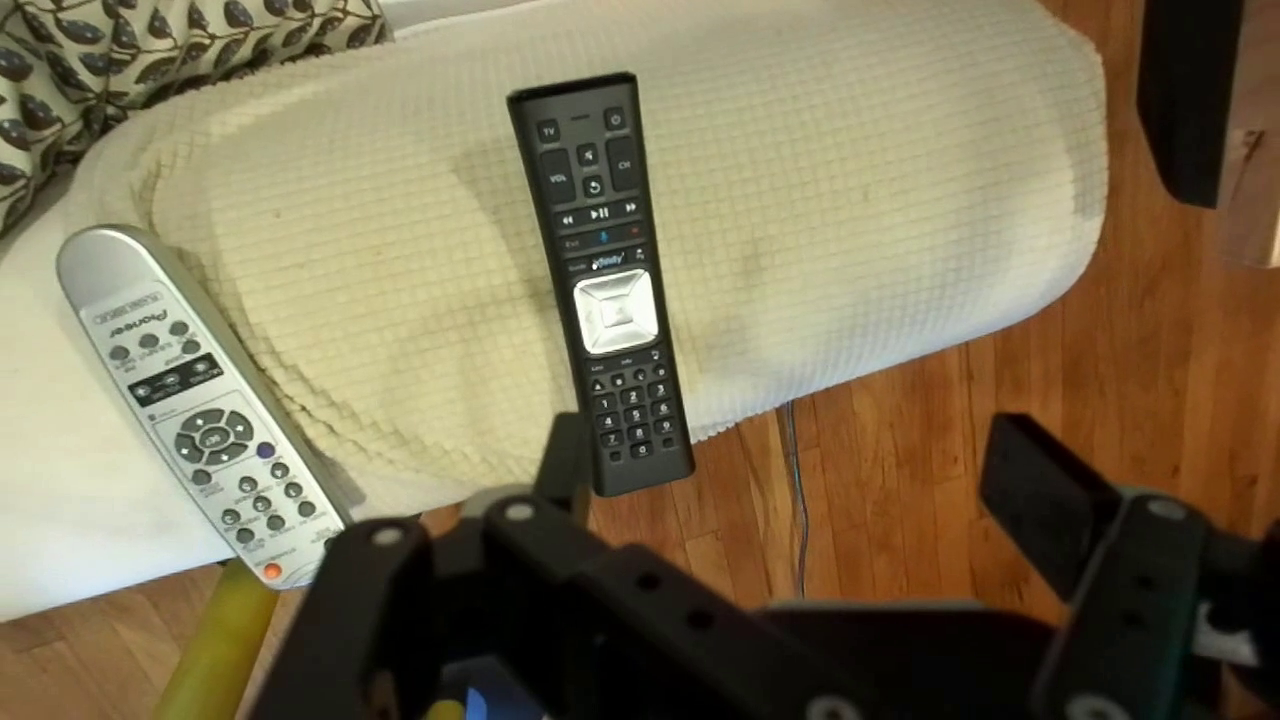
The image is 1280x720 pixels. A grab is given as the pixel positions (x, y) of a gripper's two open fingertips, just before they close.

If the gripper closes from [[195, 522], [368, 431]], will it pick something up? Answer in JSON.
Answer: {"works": true}

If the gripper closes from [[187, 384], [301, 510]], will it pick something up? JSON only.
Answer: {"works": false, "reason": "too_narrow"}

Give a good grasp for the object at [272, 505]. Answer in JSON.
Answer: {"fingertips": [[170, 486], [316, 407]]}

